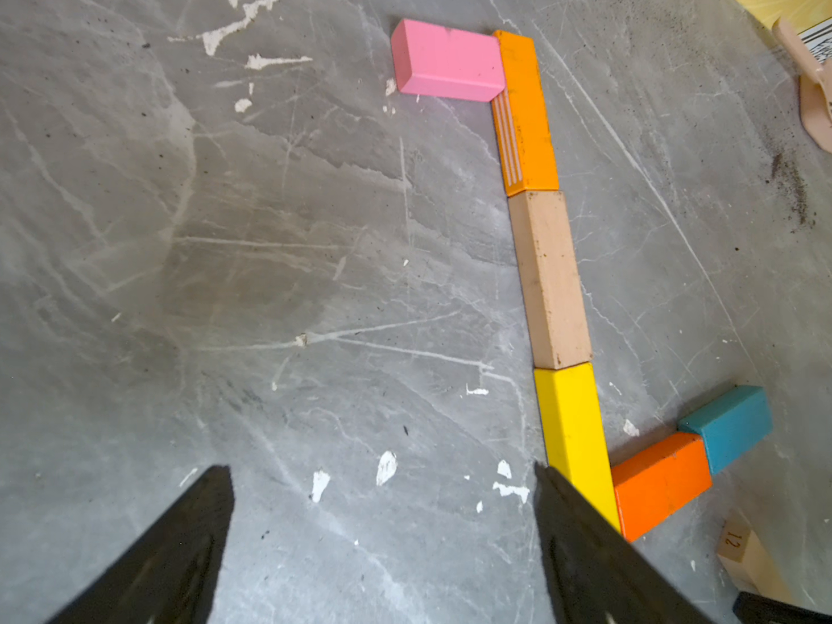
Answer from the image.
### Quick one: is the tan neck block under 2 centimeters wide? Yes or no?
No

### Quick one: depth of the tan neck block in centimeters?
Approx. 20 centimeters

